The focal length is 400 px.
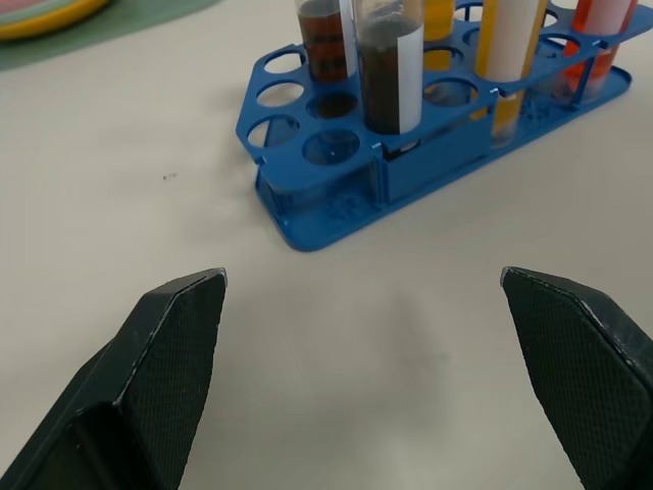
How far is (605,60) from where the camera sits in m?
0.226

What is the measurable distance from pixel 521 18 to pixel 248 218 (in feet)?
0.546

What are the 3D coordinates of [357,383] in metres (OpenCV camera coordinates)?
(0.012, 0.054, 0.158)

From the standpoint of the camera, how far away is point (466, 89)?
0.211 metres

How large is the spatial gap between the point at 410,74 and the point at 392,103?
15 millimetres

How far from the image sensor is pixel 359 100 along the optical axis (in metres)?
0.216

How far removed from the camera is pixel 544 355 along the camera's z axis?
83mm

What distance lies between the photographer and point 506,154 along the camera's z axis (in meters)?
0.234

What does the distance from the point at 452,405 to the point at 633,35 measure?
0.221 m

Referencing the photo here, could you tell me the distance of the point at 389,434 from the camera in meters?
0.145

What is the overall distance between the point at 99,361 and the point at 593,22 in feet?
0.894

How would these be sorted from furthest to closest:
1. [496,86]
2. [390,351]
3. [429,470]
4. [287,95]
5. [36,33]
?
[36,33]
[287,95]
[496,86]
[390,351]
[429,470]

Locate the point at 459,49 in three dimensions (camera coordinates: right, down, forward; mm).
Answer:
(77, -113, 229)

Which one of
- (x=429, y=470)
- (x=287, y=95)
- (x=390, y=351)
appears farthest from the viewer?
(x=287, y=95)

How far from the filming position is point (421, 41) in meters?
0.167

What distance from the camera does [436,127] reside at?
19.7 cm

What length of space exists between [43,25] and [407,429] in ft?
1.748

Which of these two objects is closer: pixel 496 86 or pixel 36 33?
pixel 496 86

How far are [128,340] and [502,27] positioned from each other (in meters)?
0.203

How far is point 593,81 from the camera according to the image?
0.765ft

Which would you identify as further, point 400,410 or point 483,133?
point 483,133

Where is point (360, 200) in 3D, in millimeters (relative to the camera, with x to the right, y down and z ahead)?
(19, -25, 221)

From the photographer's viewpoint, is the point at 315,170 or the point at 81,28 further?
the point at 81,28
